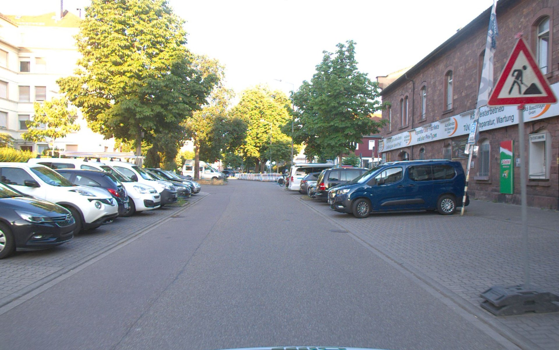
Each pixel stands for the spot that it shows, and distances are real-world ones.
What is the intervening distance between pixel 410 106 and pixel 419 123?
2.67m

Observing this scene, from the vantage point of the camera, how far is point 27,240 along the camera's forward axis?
797 centimetres

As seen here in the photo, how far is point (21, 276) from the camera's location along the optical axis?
7089mm

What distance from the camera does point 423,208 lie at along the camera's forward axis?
16.0m

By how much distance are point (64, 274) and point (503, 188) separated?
1705 centimetres

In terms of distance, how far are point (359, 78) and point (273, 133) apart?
4515 cm

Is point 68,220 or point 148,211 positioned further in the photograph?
point 148,211

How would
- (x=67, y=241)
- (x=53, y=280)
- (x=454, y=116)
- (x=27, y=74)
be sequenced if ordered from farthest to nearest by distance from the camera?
(x=27, y=74), (x=454, y=116), (x=67, y=241), (x=53, y=280)

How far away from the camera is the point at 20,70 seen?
5160 centimetres

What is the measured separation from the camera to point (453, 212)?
16.0m

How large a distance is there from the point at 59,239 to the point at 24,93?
165 feet

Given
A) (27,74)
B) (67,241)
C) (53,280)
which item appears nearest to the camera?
(53,280)

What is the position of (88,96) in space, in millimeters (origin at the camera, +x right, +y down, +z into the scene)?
(-8143, -3001, 19526)

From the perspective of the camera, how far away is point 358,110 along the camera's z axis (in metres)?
25.6

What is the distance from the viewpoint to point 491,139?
20.4 m

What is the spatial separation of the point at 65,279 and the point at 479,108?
19.0 metres

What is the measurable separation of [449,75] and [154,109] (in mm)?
15779

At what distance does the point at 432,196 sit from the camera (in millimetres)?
15965

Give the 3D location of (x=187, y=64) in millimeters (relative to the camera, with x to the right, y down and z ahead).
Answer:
(-4295, -4525, 20832)

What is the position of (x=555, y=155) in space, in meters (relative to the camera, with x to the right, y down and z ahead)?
(9.09, -0.55, 15.77)

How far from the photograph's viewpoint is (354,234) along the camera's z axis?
12240 millimetres

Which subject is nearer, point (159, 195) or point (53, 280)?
point (53, 280)

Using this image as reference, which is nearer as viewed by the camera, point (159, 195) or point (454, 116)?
point (159, 195)
